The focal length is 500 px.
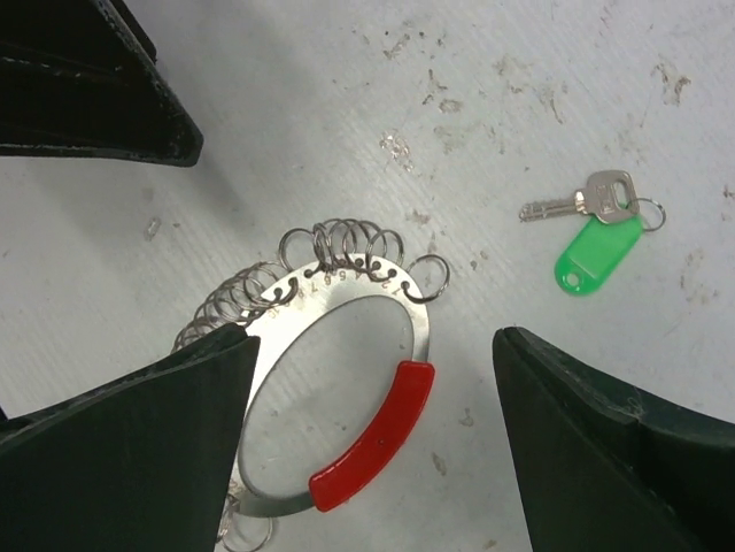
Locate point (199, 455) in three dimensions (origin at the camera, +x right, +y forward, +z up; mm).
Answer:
(-36, 109, -39)

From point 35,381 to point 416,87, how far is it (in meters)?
0.23

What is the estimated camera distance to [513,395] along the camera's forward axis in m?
0.13

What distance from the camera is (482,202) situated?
0.760 ft

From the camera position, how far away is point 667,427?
0.07m

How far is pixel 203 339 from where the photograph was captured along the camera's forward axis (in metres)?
0.13

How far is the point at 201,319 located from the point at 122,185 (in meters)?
0.08

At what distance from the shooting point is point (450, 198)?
9.16 inches

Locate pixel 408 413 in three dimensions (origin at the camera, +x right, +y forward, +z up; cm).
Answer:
(1.9, 22.6, -6.2)

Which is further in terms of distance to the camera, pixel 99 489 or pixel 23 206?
pixel 23 206

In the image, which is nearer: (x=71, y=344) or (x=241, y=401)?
(x=241, y=401)

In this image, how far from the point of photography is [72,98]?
0.457 ft

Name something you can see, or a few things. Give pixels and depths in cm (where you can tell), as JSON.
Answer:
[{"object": "keyring", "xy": [341, 301]}, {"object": "keys", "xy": [594, 230], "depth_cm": 22.5}]

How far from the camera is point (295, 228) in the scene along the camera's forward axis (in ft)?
0.78

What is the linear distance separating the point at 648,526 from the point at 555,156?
196 mm

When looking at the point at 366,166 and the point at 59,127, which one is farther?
the point at 366,166

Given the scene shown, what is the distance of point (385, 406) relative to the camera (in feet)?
0.75

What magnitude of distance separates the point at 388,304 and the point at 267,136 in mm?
99
